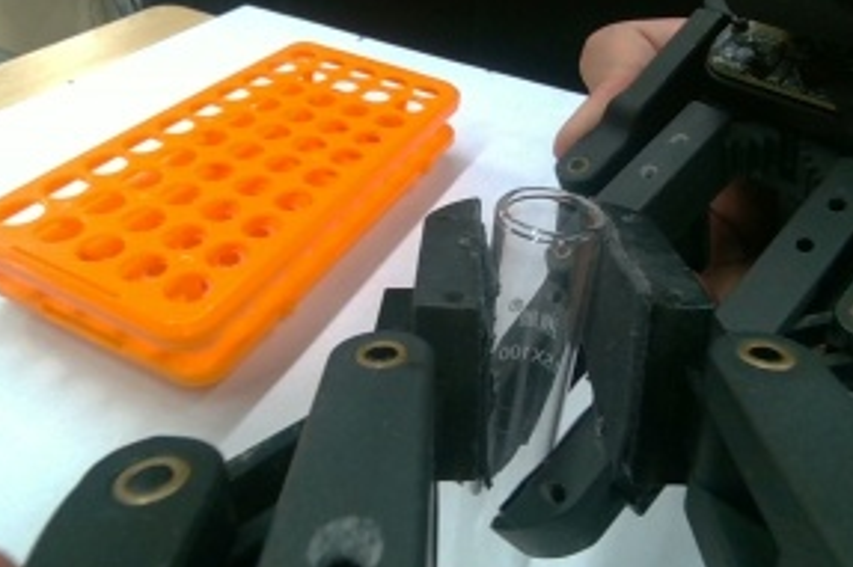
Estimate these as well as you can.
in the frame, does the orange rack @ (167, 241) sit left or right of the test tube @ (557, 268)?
left
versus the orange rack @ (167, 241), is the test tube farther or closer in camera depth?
closer
